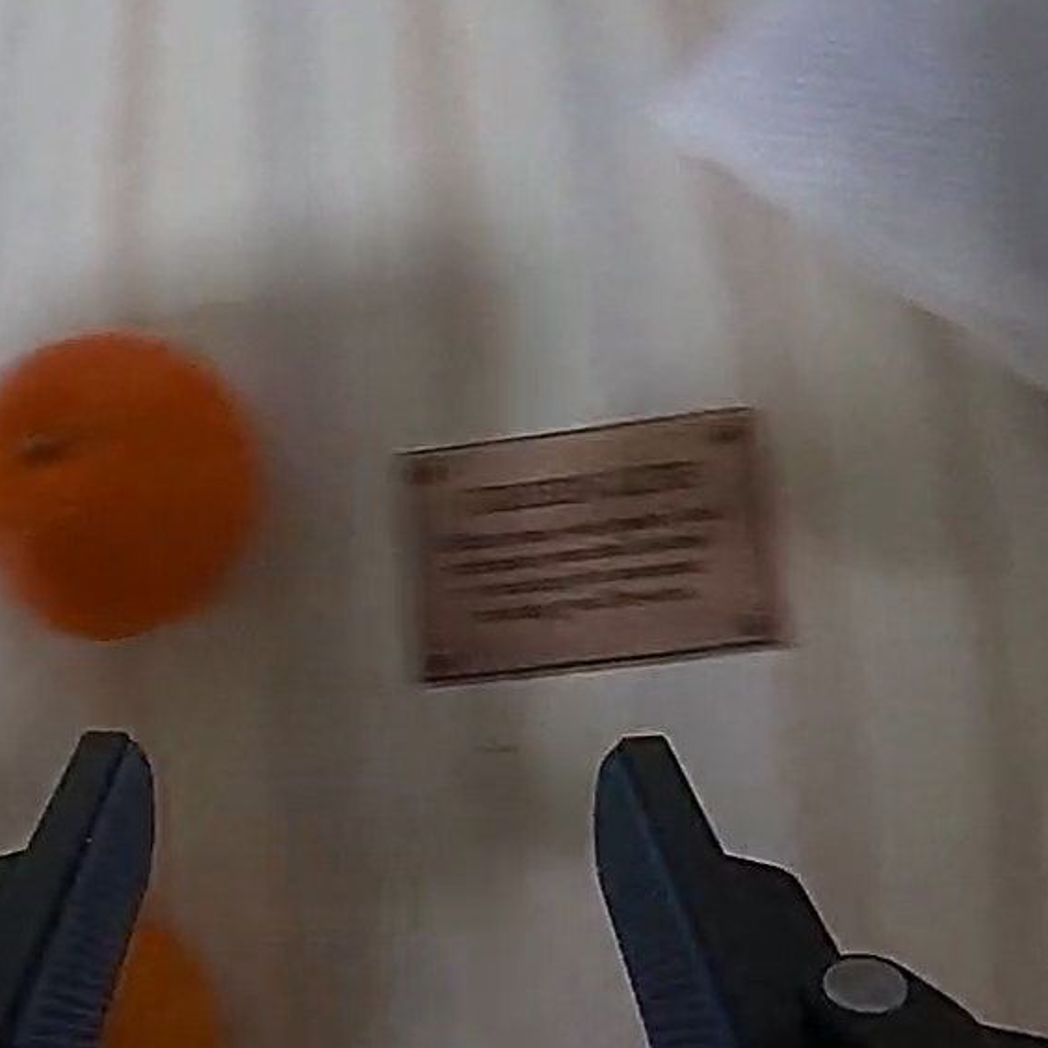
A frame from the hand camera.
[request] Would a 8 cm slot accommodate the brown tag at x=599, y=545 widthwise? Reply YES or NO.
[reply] YES.
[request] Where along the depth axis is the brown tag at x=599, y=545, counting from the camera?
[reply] Approximately 9.1 in.
